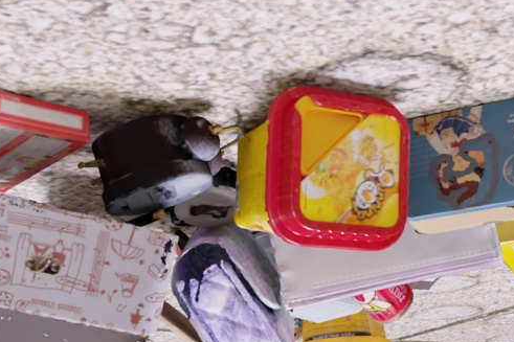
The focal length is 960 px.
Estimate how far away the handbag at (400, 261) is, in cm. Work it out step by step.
Opposite edges: (278, 274), (496, 230)
True span ≈ 20.5 cm
Span in pixels = sqrt((496 - 278)^2 + (274 - 230)^2) = 222 px
Distance = focal length * true span / span in pixels = 960 * 20.5 / 222 = 88.6 cm
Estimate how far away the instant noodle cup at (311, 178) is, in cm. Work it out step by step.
Opposite edges: (237, 168), (409, 168)
True span ≈ 13.1 cm
Span in pixels = 409 - 237 = 172 px
Distance = focal length * true span / span in pixels = 960 * 13.1 / 172 = 73.1 cm
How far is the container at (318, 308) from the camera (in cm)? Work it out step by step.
Opposite edges: (251, 233), (358, 312)
True span ≈ 14.6 cm
Span in pixels = sqrt((358 - 251)^2 + (312 - 233)^2) = 133 px
Distance = focal length * true span / span in pixels = 960 * 14.6 / 133 = 105.4 cm
